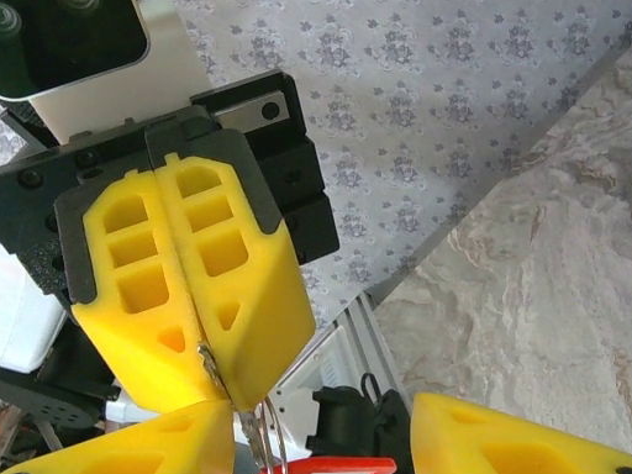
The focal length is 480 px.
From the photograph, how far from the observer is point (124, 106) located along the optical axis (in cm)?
15.1

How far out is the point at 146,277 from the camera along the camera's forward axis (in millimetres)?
107

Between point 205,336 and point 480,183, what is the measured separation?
0.723 metres

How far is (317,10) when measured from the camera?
60.3 cm

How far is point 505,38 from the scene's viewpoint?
0.656 metres

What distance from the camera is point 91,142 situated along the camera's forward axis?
136 mm

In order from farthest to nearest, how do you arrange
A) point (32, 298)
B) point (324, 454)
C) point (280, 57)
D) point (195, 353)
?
point (280, 57), point (324, 454), point (32, 298), point (195, 353)

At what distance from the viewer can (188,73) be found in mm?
154

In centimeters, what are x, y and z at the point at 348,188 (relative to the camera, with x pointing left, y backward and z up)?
(-4.9, -72.3, 7.3)

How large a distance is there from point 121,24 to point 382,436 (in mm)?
511

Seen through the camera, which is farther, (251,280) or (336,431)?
(336,431)

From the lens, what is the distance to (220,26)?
1.948 ft

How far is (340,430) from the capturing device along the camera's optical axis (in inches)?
18.64

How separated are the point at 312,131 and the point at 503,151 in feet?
0.978

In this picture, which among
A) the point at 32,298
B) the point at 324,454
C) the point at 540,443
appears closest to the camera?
the point at 540,443

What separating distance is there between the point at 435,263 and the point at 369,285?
0.143m

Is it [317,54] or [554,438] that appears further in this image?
[317,54]

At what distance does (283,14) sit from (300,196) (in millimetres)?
502

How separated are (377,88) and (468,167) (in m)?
0.196

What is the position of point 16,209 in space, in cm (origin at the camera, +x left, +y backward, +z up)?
(8.6, -13.7, 0.8)

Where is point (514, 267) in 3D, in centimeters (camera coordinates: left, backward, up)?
(-24.1, -58.4, -3.7)

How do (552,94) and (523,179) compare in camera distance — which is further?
(552,94)

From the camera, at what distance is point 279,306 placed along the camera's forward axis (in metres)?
0.109
